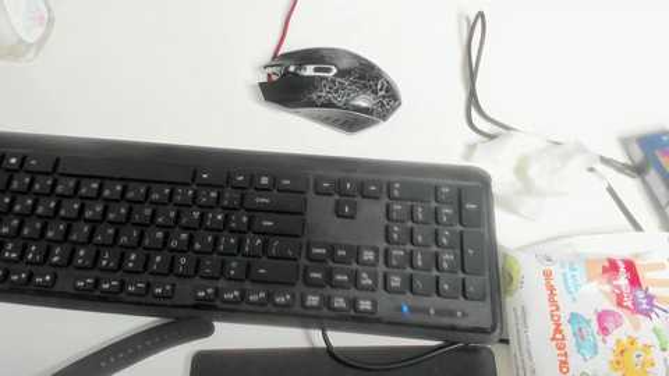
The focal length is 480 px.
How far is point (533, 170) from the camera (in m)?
0.434
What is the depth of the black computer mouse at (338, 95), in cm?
45.6
